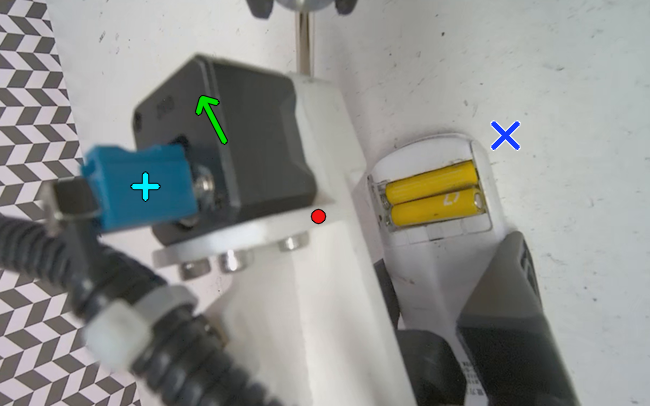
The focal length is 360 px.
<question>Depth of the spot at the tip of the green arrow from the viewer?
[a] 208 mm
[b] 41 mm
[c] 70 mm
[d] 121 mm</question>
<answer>[c] 70 mm</answer>
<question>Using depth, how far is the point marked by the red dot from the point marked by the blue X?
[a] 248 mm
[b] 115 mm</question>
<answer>[b] 115 mm</answer>
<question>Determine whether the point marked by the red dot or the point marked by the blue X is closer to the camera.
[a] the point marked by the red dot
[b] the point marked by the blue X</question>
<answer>[a] the point marked by the red dot</answer>
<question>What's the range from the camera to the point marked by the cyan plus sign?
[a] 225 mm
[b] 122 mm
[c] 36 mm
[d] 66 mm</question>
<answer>[d] 66 mm</answer>
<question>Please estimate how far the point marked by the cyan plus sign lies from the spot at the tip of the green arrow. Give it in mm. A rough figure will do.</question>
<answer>19 mm</answer>
